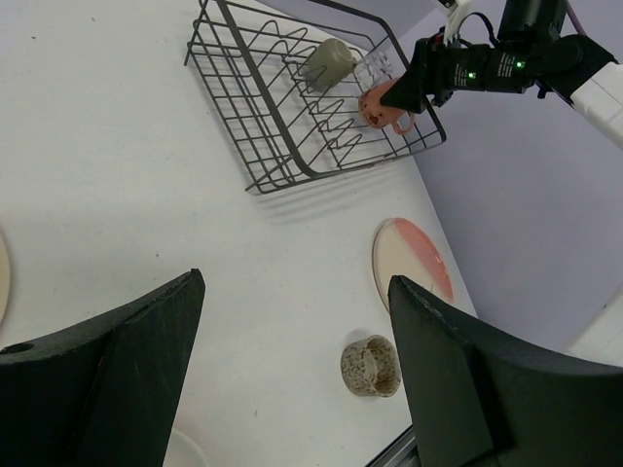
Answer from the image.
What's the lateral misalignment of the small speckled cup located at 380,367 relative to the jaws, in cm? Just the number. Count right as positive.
9.5
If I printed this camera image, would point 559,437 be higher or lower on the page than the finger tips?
lower
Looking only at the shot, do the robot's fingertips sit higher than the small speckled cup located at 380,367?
yes
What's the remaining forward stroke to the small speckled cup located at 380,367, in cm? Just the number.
10.2
